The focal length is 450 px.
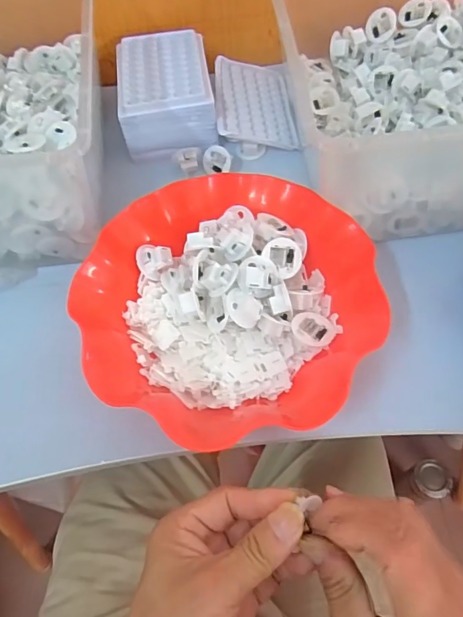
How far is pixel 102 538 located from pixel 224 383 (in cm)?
21.5

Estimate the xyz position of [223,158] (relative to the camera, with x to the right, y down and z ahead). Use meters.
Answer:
(-0.008, -0.156, 0.470)

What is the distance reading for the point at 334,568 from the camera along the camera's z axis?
24.5cm

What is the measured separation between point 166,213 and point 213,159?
0.12 meters

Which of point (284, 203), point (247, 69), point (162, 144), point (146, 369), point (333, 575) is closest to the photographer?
point (333, 575)

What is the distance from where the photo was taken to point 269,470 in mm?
507

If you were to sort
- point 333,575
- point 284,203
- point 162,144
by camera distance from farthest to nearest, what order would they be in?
1. point 162,144
2. point 284,203
3. point 333,575

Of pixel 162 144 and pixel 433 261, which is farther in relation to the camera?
pixel 162 144

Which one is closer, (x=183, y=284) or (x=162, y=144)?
(x=183, y=284)

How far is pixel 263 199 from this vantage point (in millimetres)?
390

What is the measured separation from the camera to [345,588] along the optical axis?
0.24m

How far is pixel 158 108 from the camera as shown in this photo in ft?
1.48

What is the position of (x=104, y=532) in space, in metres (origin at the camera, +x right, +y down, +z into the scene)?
(-0.121, 0.213, 0.430)

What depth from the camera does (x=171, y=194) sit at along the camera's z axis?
0.39m

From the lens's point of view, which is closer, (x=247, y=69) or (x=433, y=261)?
(x=433, y=261)

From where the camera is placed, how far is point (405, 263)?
0.41 m

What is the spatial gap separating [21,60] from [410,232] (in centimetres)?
45.1

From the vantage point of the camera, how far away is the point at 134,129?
0.46 meters

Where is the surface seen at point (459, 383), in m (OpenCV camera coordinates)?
(0.179, 0.059, 0.355)

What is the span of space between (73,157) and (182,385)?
0.23 m

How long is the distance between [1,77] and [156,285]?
0.899 ft

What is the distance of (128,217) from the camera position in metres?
0.38

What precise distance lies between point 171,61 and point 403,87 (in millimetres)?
242
